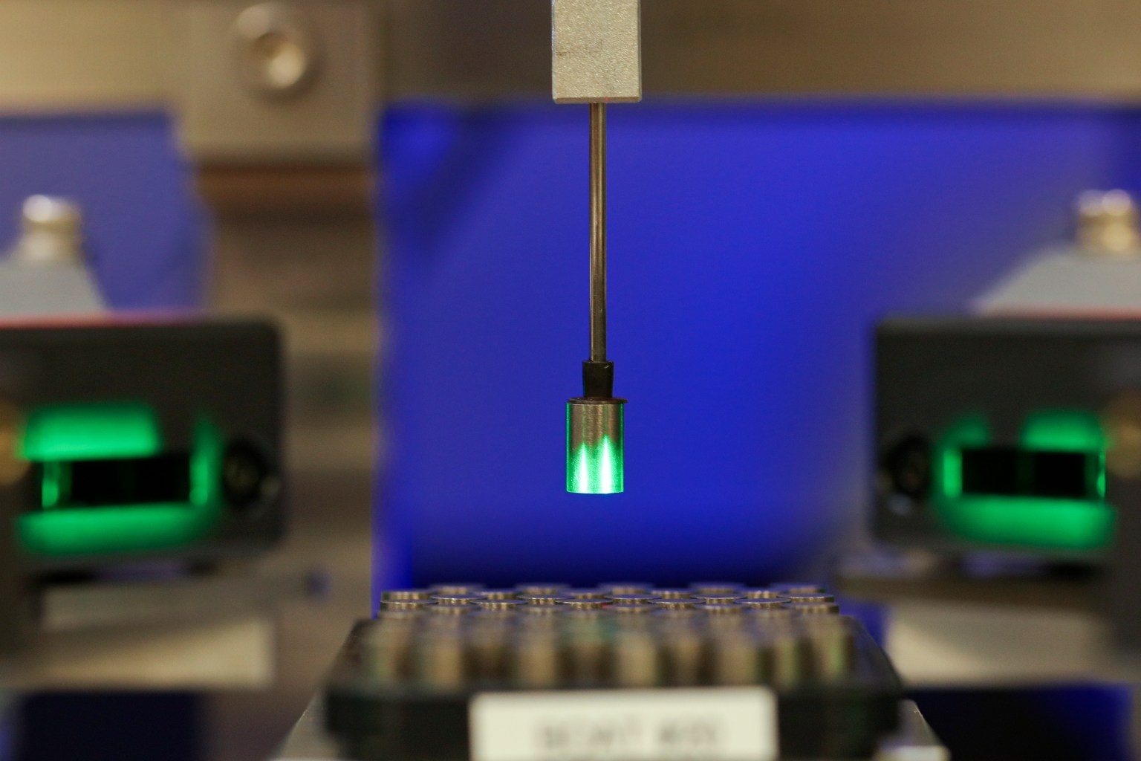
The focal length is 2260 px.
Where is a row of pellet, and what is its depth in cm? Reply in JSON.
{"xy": [605, 638], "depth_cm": 22.2}
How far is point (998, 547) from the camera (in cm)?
31.5
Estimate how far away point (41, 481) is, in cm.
30.9
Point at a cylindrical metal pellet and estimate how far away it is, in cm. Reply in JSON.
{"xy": [595, 447], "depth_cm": 24.1}
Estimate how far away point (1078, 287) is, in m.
0.352
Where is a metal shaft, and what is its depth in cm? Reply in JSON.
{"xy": [597, 232], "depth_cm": 25.0}
